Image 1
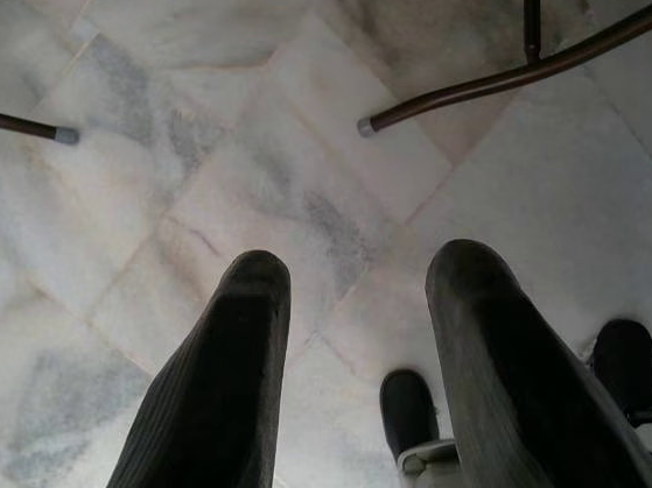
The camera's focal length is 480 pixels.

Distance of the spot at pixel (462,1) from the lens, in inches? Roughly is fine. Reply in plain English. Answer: From where the picture was taken, the spot at pixel (462,1) is about 27 in away.
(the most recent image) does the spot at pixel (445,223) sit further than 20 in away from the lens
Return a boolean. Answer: true
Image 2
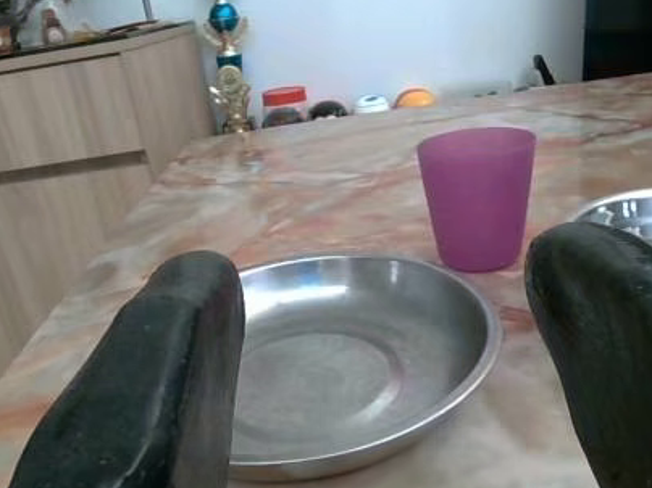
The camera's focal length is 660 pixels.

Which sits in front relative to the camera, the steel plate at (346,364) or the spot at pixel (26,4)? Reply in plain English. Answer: From the camera's viewpoint, the closer of the steel plate at (346,364) and the spot at pixel (26,4) is the steel plate at (346,364).
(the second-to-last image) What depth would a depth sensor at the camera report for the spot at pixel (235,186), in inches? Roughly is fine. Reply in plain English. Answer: The spot at pixel (235,186) is at a depth of 27 in.
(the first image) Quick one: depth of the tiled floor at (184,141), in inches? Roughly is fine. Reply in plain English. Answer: The tiled floor at (184,141) sits 28 in from the camera.
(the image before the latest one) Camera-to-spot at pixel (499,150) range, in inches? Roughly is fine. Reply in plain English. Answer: Looking through the camera, the spot at pixel (499,150) is about 26 in away.
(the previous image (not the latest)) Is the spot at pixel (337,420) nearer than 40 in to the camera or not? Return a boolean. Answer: true
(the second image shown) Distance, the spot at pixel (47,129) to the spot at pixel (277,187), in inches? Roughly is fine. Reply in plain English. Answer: The distance of the spot at pixel (47,129) from the spot at pixel (277,187) is about 20 in.
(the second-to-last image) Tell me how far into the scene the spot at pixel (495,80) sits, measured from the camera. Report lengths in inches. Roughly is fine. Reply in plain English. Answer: The spot at pixel (495,80) appears at a camera distance of 21 in.
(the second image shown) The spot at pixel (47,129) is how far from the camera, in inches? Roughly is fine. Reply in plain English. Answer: Looking through the camera, the spot at pixel (47,129) is about 40 in away.
